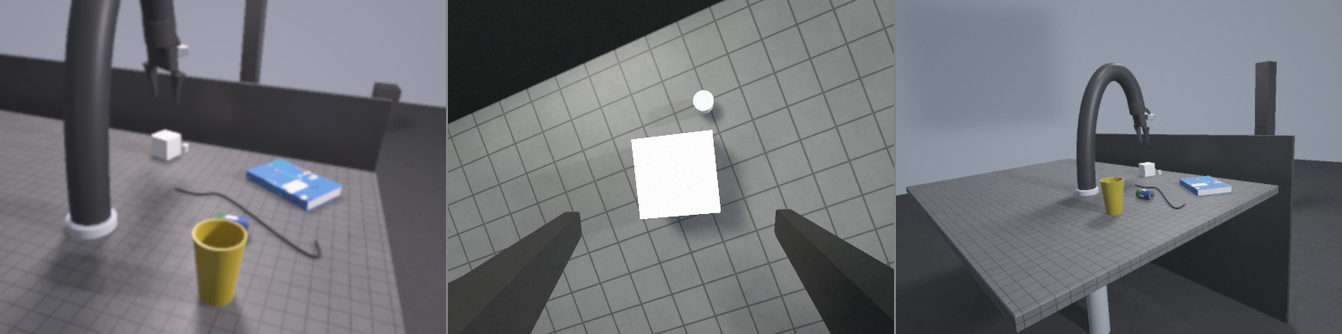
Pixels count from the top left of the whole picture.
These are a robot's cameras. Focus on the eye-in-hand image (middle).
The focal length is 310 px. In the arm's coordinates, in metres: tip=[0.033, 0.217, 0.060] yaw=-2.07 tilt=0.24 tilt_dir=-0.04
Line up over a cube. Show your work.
Cube: at (676, 175)
Spot straight below the gripper: (692, 189)
Error right in the picture: about -0.010 m
Error up in the picture: about 0.010 m
Picture right, in the arm's axes = (cos(yaw), sin(yaw)) = (cos(-2.07), sin(-2.07)) = (-0.479, -0.878)
Picture up, in the arm's axes = (-sin(yaw), cos(yaw)) = (0.878, -0.479)
Move = error right * picture right + error up * picture up = -0.010 * (-0.479, -0.878) + 0.010 * (0.878, -0.479) = (0.014, 0.004) m
New position = tip + move = (0.033, 0.217) + (0.014, 0.004) = (0.047, 0.221) m
Distance to move = sqrt(0.014^2 + 0.004^2) = 0.015 m
Lined up before the move (within 0.02 m)? 0.015 < 0.02, so yes
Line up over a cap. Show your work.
Cap: at (703, 102)
Spot straight below the gripper: (692, 189)
Error right in the picture: about 0.008 m
Error up in the picture: about 0.065 m
Picture right, in the arm's axes = (cos(yaw), sin(yaw)) = (cos(-2.07), sin(-2.07)) = (-0.479, -0.878)
Picture up, in the arm's axes = (-sin(yaw), cos(yaw)) = (0.878, -0.479)
Move = error right * picture right + error up * picture up = 0.008 * (-0.479, -0.878) + 0.065 * (0.878, -0.479) = (0.053, -0.038) m
New position = tip + move = (0.033, 0.217) + (0.053, -0.038) = (0.086, 0.179) m
Distance to move = sqrt(0.053^2 + (-0.038)^2) = 0.065 m
Lined up before the move (within 0.02 m)? 0.065 >= 0.02, so no
